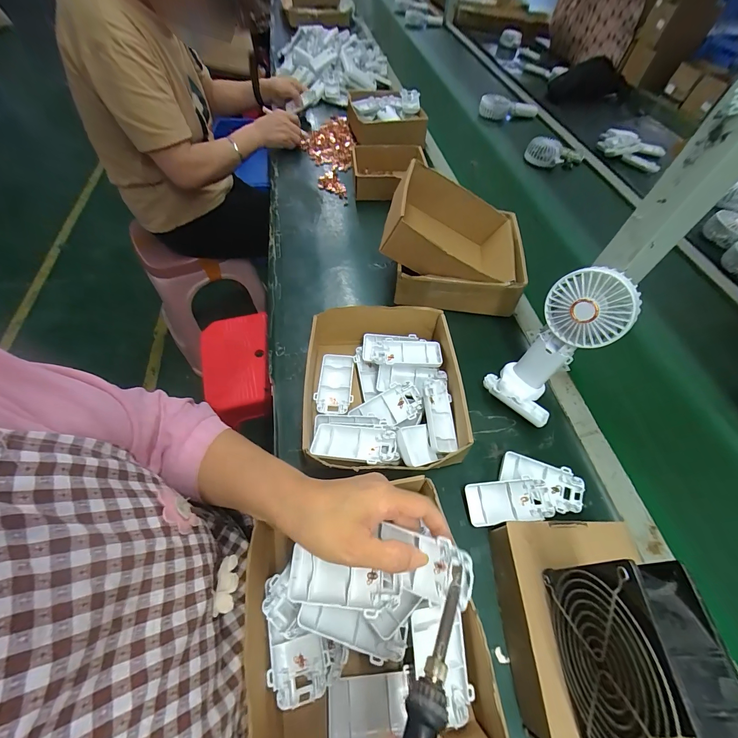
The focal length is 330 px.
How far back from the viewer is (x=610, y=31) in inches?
48.22

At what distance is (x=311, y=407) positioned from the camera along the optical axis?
44.0cm

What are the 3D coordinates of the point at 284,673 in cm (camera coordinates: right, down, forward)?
(-7.3, 26.4, 28.3)

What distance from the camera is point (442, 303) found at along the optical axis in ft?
1.788

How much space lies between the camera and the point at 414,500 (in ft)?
0.871

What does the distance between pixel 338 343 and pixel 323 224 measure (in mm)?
317

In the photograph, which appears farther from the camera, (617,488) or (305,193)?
(305,193)

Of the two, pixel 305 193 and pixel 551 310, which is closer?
pixel 551 310

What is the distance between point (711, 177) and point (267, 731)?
22.50 inches

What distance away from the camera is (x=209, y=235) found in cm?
135.3

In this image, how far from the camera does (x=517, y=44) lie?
4.398 feet

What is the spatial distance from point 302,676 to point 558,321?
45.0 centimetres

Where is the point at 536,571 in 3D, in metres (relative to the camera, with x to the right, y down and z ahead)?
(0.159, 0.193, 0.311)

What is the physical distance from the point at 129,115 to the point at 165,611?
90.0cm

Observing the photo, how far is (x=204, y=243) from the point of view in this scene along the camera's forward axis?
136.7 centimetres

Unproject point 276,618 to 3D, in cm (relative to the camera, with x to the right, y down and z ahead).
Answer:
(-8.3, 22.4, 29.4)

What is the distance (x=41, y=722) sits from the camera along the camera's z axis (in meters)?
0.147

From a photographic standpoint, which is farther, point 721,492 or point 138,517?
point 721,492

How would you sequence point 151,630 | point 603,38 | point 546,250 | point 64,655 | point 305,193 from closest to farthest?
point 64,655 → point 151,630 → point 305,193 → point 546,250 → point 603,38

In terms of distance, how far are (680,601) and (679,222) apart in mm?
319

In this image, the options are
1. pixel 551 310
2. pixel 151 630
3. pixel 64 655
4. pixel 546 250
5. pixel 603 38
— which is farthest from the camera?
pixel 603 38

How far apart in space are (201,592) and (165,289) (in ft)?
3.436

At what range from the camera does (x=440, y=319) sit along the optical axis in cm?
45.2
